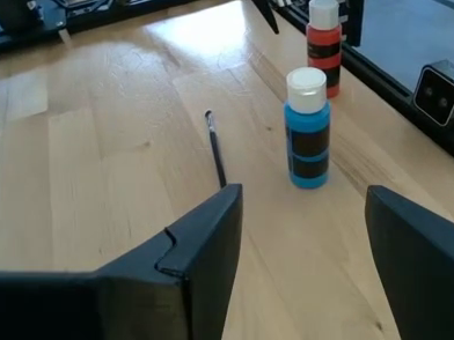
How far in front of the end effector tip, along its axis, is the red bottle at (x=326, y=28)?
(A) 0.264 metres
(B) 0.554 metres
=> A
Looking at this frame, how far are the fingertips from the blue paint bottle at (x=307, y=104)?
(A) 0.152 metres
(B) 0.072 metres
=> A
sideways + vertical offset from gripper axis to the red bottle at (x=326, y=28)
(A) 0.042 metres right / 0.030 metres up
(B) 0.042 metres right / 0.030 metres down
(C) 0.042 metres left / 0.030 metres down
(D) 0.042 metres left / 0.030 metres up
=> A
